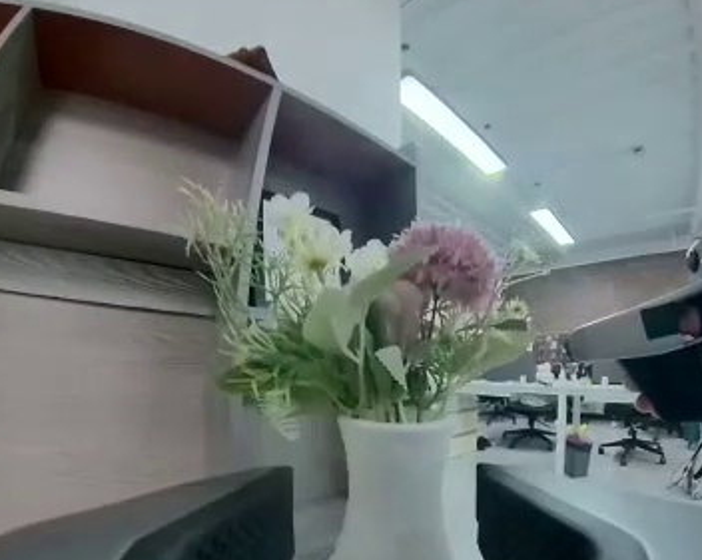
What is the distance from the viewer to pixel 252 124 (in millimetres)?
375

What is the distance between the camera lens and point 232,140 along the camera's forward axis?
410 mm

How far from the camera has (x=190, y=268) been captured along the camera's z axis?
322mm

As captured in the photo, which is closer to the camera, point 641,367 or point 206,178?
point 641,367

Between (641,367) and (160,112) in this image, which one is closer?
(641,367)

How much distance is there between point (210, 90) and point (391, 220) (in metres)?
0.335

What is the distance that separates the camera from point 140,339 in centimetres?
29.2

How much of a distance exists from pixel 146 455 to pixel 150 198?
29.6 cm

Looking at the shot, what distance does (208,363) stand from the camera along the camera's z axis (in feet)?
1.064

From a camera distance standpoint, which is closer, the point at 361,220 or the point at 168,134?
the point at 168,134

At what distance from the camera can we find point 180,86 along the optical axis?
1.053ft

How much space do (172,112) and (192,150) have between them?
5.6 centimetres

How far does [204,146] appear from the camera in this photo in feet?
1.287

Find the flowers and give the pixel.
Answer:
(375, 317)

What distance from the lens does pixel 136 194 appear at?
1.104 feet

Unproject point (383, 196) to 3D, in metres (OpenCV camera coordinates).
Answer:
(0.055, -0.147, 0.521)

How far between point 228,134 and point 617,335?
0.466 m

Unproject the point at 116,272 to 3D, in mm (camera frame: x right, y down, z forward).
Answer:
(-250, -15, 289)
